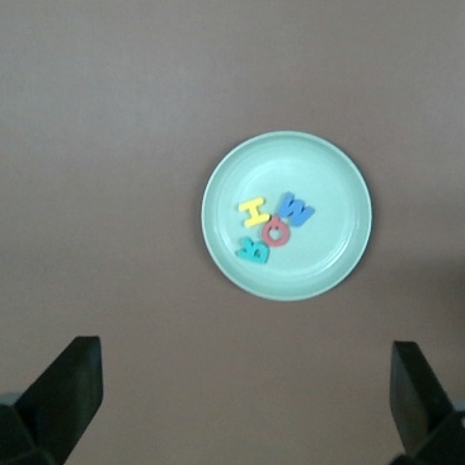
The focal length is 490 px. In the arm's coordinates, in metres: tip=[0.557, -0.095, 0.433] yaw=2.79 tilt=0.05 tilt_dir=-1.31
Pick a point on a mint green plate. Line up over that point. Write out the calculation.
Mint green plate: pixel (343, 249)
Going straight down, the gripper lands at: (281, 214)
Offset right in the image ≈ 0.074 m
Offset up in the image ≈ -0.043 m
Image right, in the arm's axes = (cos(yaw), sin(yaw)) = (cos(2.79), sin(2.79)) = (-0.939, 0.344)
Image up, in the arm's axes = (-sin(yaw), cos(yaw)) = (-0.344, -0.939)
Move = offset right · image right + offset up · image up = 0.074 · (-0.939, 0.344) + (-0.043) · (-0.344, -0.939) = (-0.055, 0.066) m
Goal = tip + move = (0.557, -0.095) + (-0.055, 0.066) = (0.502, -0.029) m
Distance to move = √((-0.055)² + 0.066²) = 0.086 m
Lined up to begin with (within 0.02 m)? 0.086 ≥ 0.02, so no
